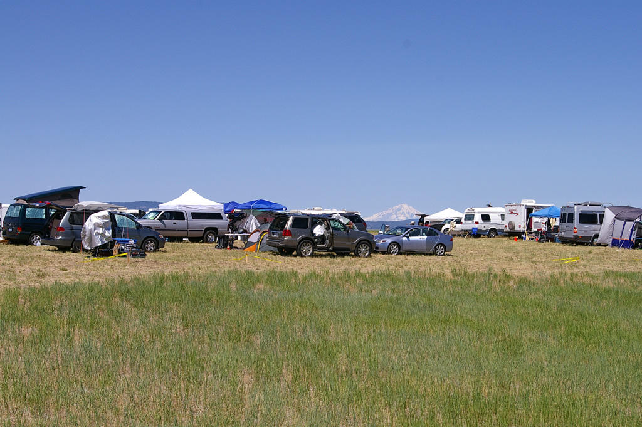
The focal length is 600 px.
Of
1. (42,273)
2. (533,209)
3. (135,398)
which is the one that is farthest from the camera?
(533,209)

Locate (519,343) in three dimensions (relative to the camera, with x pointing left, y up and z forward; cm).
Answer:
(-275, -181, 835)

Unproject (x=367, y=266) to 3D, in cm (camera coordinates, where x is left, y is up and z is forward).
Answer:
(-156, -181, 2047)

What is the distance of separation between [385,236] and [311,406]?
68.4 feet

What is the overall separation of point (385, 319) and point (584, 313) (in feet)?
12.3

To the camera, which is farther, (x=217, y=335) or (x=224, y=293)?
(x=224, y=293)

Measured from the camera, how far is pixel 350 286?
46.6 feet

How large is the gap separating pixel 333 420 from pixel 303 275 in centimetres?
1070

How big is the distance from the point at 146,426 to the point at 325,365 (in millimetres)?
2444

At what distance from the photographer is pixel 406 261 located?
2316 centimetres

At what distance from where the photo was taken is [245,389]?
20.2ft

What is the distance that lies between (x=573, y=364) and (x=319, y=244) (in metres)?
16.3

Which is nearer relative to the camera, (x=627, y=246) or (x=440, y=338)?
(x=440, y=338)

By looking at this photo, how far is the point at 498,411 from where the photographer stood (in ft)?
18.3

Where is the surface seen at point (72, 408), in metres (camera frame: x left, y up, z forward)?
(2.28, -1.79, 5.54)

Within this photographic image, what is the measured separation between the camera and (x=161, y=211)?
29000 millimetres

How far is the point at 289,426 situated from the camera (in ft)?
17.3

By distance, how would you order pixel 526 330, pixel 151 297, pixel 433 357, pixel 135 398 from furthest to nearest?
pixel 151 297, pixel 526 330, pixel 433 357, pixel 135 398

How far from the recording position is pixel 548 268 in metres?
20.9

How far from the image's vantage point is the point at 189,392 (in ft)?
19.9

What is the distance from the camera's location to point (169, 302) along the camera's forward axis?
11375mm

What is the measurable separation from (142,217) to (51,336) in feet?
71.9

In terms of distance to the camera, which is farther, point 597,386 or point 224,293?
point 224,293
